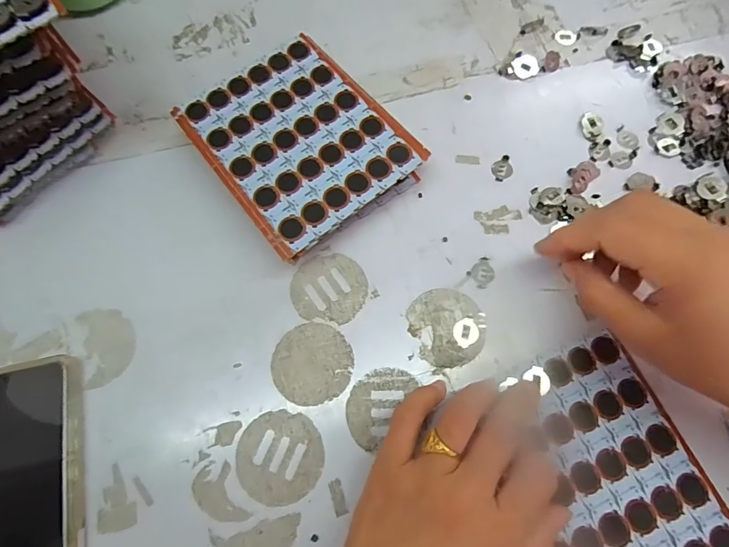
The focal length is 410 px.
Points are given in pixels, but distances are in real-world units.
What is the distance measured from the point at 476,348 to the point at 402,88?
0.228 metres

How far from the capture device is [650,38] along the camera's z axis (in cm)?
36.0

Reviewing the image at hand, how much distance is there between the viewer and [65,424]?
25.3cm

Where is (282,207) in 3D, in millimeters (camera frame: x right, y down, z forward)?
(-55, -44, 273)

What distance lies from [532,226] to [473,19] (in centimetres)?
21.2

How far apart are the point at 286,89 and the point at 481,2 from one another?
21.7 cm

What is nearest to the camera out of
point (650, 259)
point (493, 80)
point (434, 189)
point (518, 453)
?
point (650, 259)

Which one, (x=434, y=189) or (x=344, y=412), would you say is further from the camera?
(x=434, y=189)

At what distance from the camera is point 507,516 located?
198 mm

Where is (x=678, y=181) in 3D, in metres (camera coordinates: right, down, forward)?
(0.241, -0.071, 0.314)

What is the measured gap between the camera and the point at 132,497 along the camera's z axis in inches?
9.80

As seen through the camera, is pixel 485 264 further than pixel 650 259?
Yes

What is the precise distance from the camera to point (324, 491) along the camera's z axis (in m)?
0.250

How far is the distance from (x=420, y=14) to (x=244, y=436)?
0.387m

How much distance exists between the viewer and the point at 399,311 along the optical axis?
0.287 meters

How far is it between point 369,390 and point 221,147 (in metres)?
0.198

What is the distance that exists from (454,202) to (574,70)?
6.65 inches

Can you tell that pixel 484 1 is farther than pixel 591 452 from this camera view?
Yes

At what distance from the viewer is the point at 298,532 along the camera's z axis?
9.60 inches

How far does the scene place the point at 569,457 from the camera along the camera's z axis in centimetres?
25.2

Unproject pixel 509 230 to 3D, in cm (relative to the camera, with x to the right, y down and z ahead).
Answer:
(10.8, -3.2, 30.4)

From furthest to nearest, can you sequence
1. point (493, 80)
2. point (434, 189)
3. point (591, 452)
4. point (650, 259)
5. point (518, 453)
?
point (493, 80) → point (434, 189) → point (591, 452) → point (518, 453) → point (650, 259)

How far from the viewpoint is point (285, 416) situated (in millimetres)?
265
